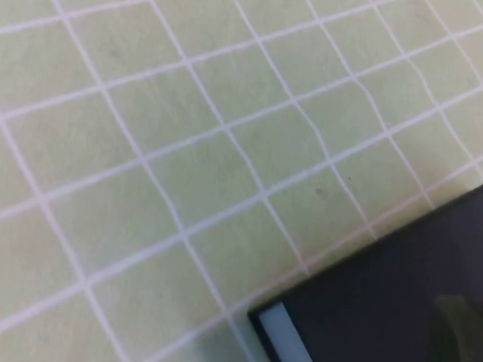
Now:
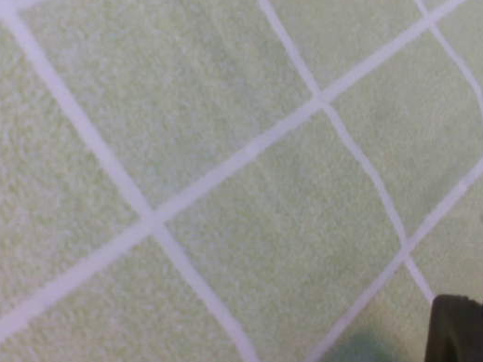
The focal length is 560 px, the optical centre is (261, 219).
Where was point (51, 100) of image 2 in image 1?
[111, 118]
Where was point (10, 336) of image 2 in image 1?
[87, 185]
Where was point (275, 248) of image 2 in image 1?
[193, 179]
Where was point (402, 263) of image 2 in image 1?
[261, 200]
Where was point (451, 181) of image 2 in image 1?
[297, 171]
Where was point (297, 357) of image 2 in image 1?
[197, 222]
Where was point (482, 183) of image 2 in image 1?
[319, 175]
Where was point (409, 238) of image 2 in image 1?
[265, 189]
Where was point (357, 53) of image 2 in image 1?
[248, 112]
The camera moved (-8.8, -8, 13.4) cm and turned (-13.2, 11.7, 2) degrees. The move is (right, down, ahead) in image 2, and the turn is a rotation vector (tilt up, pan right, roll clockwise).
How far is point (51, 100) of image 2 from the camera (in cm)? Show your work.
Match in image 1: (111, 118)
Lens distortion: small
Without the rotation = (111, 118) rotated by (13.2, -11.7, -2) degrees = (-45, -31)
Disparity in y = -31 - 100 = -131 px
Pixels from centre = -31 - 219 = -250 px
Depth = (focal length × move down - pixels from centre × move ahead) / disparity = (560 × (-8) - (-250) × 13.4) / (-131) = (-4480 - (-3350)) / (-131) = -1130 / (-131) = 8.6 cm
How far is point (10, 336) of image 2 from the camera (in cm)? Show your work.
Match in image 1: (87, 185)
Lens distortion: small
Without the rotation = (87, 185) rotated by (13.2, -11.7, -2) degrees = (-64, 50)
Disparity in y = 50 - 336 = -286 px
Pixels from centre = 50 - 219 = -169 px
Depth = (focal length × move down - pixels from centre × move ahead) / disparity = (560 × (-8) - (-169) × 13.4) / (-286) = (-4480 - (-2264.6)) / (-286) = -2215.4 / (-286) = 7.7 cm
